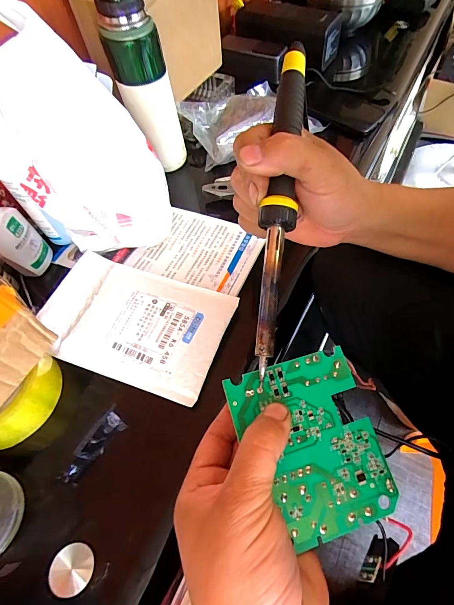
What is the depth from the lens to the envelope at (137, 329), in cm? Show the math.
Opposite edges: (53, 292), (215, 354)
Real span across the line of sight ≈ 19.3 cm
Apparent span = √((215 − 53)² + (354 − 292)²) = 173 px
Focal length ≈ 330 px
Distance from the camera = focal length × real span ÷ apparent span = 330 × 19.3 ÷ 173 = 36.8 cm
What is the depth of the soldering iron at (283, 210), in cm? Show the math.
Opposite edges: (287, 51), (262, 378)
Real span across the line of sight ≈ 22.0 cm
Apparent span = √((287 − 262)² + (378 − 51)²) = 328 px
Distance from the camera = focal length × real span ÷ apparent span = 330 × 22.0 ÷ 328 = 22.1 cm
